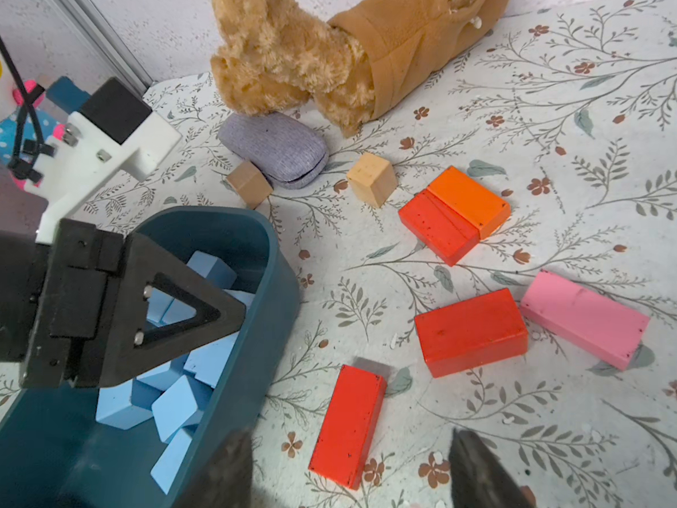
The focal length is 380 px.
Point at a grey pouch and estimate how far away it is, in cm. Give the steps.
Pixel: (274, 149)
Opposite edges: (257, 166), (294, 119)
Apparent span = √((294 − 257)² + (166 − 119)²) = 60 px
Real span ≈ 5.8 cm
Distance from the camera = focal length × real span ÷ apparent span = 380 × 5.8 ÷ 60 = 36.7 cm
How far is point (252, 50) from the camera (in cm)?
29.5
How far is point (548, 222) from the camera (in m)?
0.277
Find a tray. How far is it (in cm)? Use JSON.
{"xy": [44, 469], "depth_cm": 27.9}
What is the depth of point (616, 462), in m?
0.193
